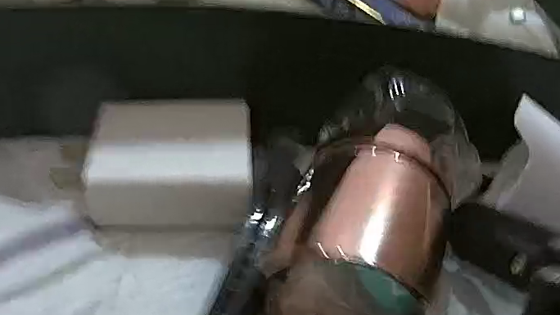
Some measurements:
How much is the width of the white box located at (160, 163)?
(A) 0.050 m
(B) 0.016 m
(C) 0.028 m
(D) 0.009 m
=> A
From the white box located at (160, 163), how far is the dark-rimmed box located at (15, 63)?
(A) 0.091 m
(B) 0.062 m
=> B
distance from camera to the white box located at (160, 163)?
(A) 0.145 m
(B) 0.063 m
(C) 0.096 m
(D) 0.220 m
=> A
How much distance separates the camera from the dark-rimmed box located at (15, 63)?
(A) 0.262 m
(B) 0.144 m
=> B
